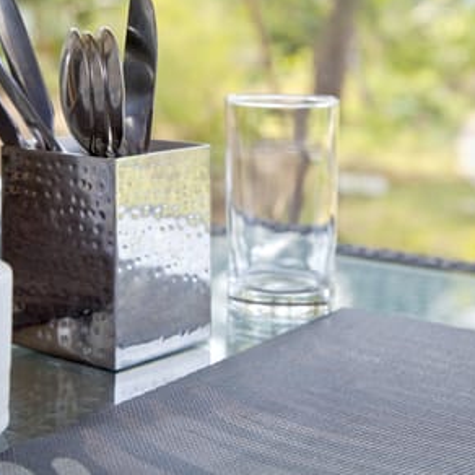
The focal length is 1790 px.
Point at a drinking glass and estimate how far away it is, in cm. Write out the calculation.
Location: (282, 197)
Edge pixels: (282, 95), (282, 303)
Apparent span = 303 - 95 = 208 px
Physical span ≈ 11.4 cm
Distance from the camera = focal length * physical span / apparent span = 1790 * 11.4 / 208 = 98.1 cm
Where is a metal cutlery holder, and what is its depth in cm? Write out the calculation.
Location: (108, 251)
Edge pixels: (77, 155), (145, 360)
Apparent span = sqrt((145 - 77)^2 + (360 - 155)^2) = 216 px
Physical span ≈ 10.5 cm
Distance from the camera = focal length * physical span / apparent span = 1790 * 10.5 / 216 = 87.0 cm
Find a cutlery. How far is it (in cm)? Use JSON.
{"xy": [13, 33], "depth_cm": 89.5}
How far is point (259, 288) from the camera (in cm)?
96.7
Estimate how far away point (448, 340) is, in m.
0.914
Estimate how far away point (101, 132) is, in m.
0.867
